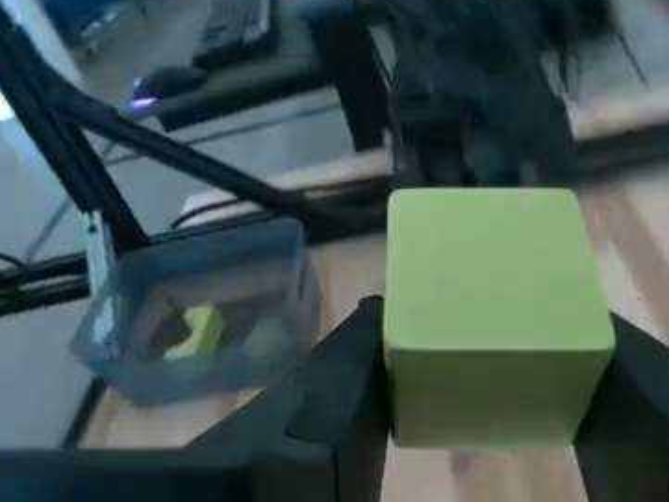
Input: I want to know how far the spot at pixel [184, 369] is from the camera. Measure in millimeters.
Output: 524
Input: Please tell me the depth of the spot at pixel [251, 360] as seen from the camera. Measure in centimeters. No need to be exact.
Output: 52
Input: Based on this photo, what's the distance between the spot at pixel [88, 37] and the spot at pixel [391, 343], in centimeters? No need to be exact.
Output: 532
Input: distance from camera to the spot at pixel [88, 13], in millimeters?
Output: 4775
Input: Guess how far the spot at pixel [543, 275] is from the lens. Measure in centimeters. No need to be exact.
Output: 8
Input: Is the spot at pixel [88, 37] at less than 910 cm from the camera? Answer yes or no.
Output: yes
